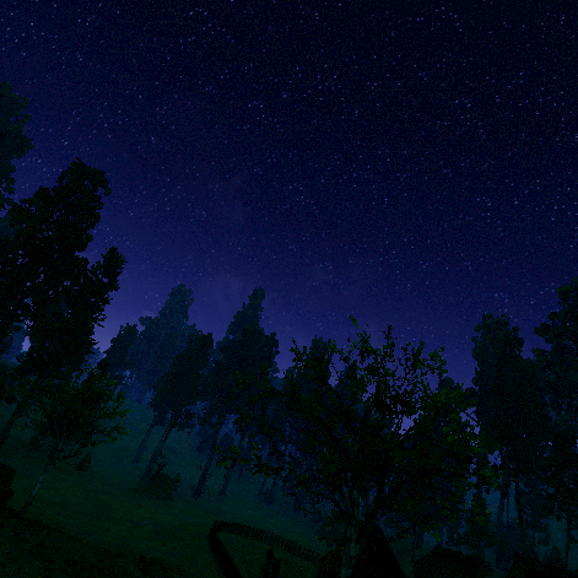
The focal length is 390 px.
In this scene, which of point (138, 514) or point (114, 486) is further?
point (114, 486)

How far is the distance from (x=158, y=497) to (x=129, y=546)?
35.4 metres

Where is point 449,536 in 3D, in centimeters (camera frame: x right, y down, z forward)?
(3321, 4974, 8159)

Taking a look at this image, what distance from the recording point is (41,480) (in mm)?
29701

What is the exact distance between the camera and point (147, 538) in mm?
41392

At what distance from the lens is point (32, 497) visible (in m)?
29.4

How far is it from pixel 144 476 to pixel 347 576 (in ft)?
227

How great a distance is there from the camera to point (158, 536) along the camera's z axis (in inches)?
1654

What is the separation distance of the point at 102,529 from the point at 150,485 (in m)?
31.6

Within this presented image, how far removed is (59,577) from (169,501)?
163 feet

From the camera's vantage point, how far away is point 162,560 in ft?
110

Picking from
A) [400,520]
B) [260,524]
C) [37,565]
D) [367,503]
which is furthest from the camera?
[400,520]

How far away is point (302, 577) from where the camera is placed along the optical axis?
4992 centimetres

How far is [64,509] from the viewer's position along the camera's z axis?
42336mm

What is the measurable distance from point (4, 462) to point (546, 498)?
253 ft

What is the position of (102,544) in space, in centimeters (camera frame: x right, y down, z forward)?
(-1398, 1928, 3321)

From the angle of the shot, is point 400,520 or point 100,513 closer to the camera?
point 100,513

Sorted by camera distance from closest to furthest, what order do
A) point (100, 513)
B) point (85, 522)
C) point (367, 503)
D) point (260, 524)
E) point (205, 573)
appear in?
1. point (367, 503)
2. point (205, 573)
3. point (85, 522)
4. point (100, 513)
5. point (260, 524)

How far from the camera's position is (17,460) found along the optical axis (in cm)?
5962

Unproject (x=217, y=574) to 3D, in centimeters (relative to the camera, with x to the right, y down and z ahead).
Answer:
(-560, 2355, 3549)

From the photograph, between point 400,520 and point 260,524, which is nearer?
point 260,524

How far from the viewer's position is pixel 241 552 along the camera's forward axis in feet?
150

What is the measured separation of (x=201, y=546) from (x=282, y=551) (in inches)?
637
